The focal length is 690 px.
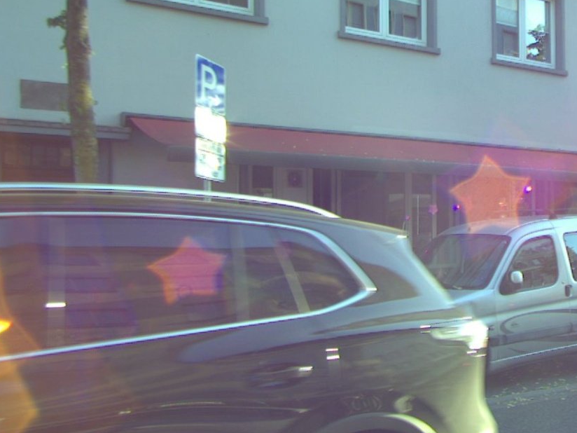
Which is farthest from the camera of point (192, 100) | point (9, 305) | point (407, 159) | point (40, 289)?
point (407, 159)

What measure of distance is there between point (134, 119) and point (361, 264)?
714cm

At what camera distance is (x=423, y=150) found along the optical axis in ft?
34.0

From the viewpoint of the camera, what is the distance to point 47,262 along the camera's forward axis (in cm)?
265

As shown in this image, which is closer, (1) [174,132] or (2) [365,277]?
(2) [365,277]

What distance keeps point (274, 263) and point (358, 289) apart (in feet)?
2.87

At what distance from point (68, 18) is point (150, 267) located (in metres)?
4.34

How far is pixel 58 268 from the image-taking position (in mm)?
2618

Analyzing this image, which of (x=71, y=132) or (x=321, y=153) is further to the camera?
(x=321, y=153)

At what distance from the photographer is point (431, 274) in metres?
2.86

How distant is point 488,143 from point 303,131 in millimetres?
3862

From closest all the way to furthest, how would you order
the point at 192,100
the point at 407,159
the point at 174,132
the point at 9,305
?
1. the point at 9,305
2. the point at 192,100
3. the point at 174,132
4. the point at 407,159

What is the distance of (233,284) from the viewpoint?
3.91 metres

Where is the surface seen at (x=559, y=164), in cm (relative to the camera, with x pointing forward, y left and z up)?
(1101, -450, 83)

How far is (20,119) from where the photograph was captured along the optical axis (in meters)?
8.89

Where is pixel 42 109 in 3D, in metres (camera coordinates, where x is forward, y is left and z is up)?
(9.29, 3.09, 1.31)

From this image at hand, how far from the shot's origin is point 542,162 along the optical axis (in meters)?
11.0

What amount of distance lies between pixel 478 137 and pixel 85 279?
426 inches

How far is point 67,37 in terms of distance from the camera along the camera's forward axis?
6070 millimetres

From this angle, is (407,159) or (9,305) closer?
(9,305)

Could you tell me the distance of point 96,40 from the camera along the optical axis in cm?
962

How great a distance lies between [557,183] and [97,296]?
1215 centimetres

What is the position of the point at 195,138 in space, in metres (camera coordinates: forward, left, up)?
(5.89, 0.75, 0.62)
